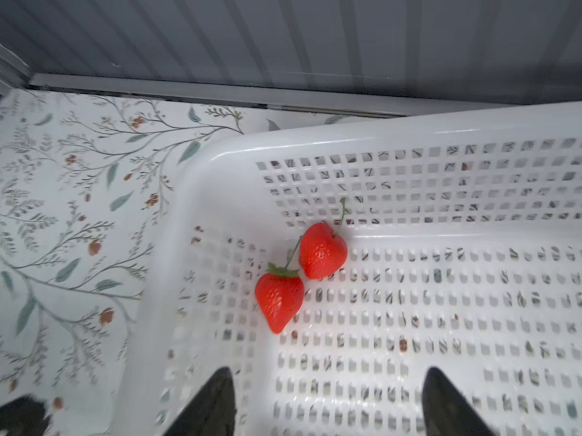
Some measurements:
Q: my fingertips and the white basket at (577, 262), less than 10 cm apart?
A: No.
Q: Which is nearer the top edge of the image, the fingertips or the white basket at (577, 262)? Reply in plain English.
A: The white basket at (577, 262) is closer to the top edge than the fingertips.
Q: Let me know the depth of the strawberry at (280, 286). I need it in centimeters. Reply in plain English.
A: 23.9 cm or so.
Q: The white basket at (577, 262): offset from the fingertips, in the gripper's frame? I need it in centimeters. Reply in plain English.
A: The gripper should go 17.8 cm right, 5.4 cm down and 13.1 cm forward.
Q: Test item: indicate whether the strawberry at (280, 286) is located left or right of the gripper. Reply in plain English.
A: From what I can see, left.
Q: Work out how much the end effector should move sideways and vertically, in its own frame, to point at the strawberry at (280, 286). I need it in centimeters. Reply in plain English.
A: In the tool frame, pointing the fingers straight at the strawberry at (280, 286) calls for a shift of 4.0 cm left and 7.1 cm down.
